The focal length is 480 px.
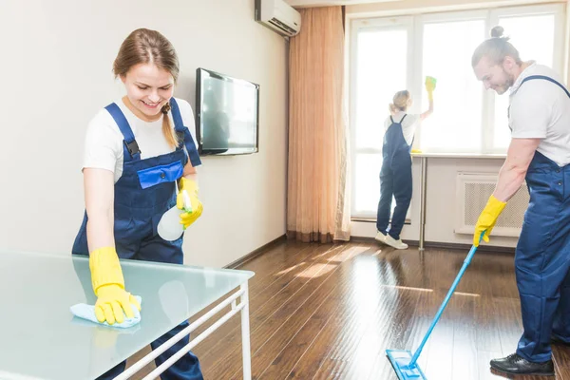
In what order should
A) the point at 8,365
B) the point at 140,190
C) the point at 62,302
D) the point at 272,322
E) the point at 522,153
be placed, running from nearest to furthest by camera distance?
the point at 8,365 < the point at 62,302 < the point at 140,190 < the point at 522,153 < the point at 272,322

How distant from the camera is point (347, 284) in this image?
3285 mm

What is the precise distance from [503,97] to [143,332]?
423cm

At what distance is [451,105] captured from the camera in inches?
176

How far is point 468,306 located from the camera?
2.85 m

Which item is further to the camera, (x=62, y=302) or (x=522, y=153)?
(x=522, y=153)

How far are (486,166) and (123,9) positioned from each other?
130 inches

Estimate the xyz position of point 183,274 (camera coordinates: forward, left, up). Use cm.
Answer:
(129, 27, -23)

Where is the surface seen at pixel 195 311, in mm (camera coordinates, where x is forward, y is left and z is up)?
(1043, 197, -265)

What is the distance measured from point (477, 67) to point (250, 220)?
95.0 inches

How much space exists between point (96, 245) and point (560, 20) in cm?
448

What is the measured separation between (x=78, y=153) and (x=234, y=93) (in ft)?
4.88

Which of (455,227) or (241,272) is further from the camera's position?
(455,227)

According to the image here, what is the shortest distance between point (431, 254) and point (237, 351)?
2.54 meters

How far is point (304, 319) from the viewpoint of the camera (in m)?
2.64

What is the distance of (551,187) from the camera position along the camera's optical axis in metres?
1.93

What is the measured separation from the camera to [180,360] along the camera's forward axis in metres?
1.52

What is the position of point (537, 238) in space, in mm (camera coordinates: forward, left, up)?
(1959, -1037, -201)

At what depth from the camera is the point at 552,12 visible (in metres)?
4.20

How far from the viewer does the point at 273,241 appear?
14.8 feet

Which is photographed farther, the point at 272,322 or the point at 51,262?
the point at 272,322

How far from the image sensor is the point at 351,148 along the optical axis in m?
4.80

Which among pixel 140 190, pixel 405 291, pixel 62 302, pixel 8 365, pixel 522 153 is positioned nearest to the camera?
pixel 8 365
